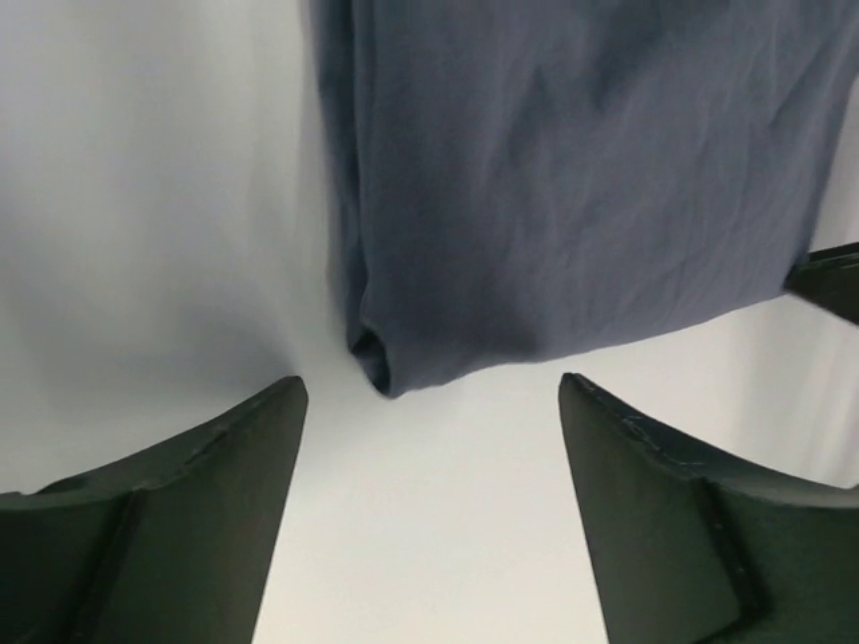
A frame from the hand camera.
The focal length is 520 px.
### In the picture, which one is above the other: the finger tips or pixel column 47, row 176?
Pixel column 47, row 176

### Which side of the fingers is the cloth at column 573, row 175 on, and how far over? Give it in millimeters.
47 mm right

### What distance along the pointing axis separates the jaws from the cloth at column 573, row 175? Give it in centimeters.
About 5.8 cm

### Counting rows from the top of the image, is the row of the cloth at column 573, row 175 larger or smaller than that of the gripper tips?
Smaller

